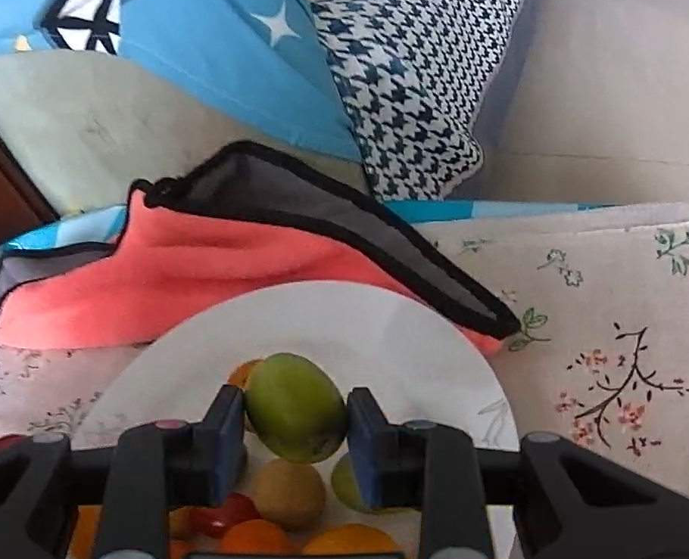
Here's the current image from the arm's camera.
Please tell me the depth of the green fruit @ 297,415 as seen from the camera. In cm, please. -> 13.0
Depth order question: does the surface at 531,176 come after the surface at 311,209 going away from the camera? -> Yes
Compare the surface at 13,343 with the surface at 446,14: which one is closer to the camera? -> surface at 13,343
Please report the distance between the lens and the surface at 149,252. In cm, please. -> 29.9
